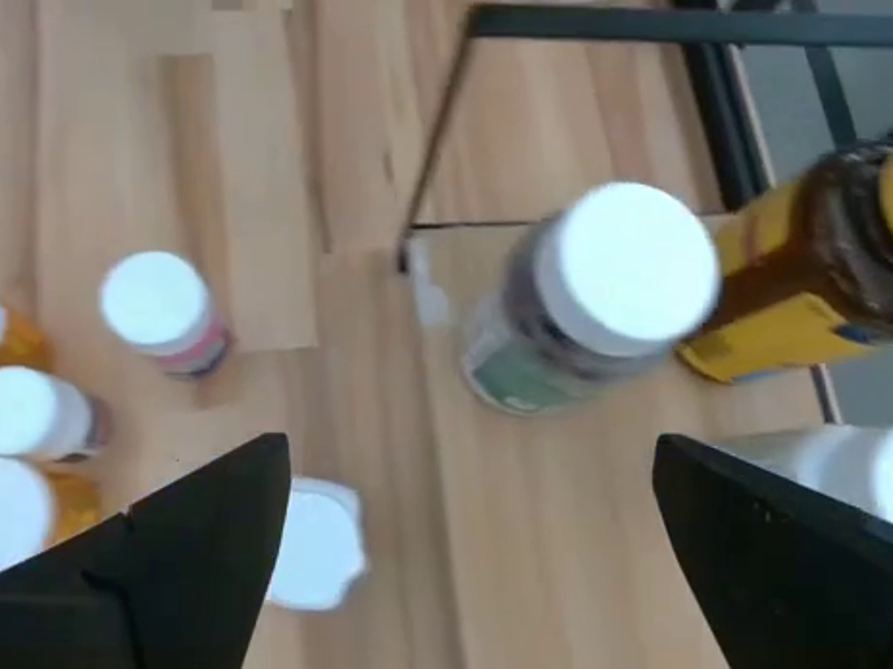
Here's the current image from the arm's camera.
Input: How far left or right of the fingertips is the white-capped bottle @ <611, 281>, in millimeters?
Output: Right 42 mm
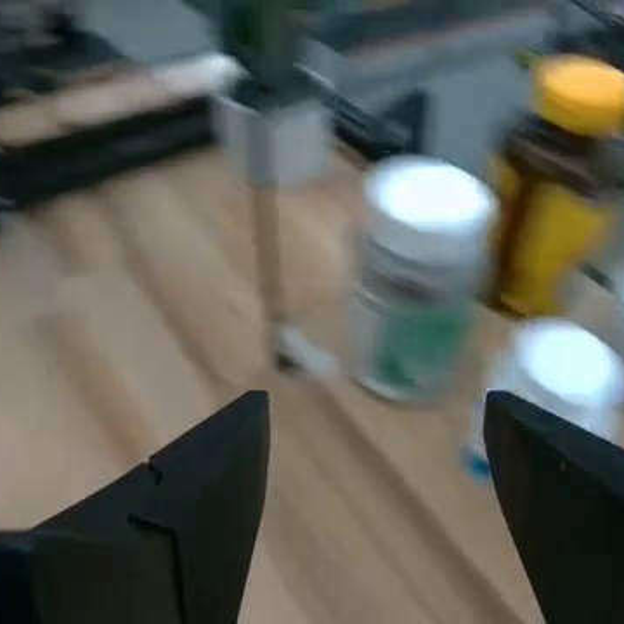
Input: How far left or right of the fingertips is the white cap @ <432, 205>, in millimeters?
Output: Right 30 mm
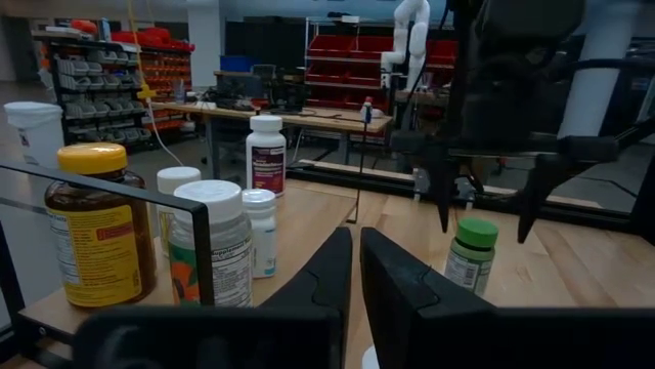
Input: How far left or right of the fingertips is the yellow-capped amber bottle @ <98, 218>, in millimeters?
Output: Left 193 mm
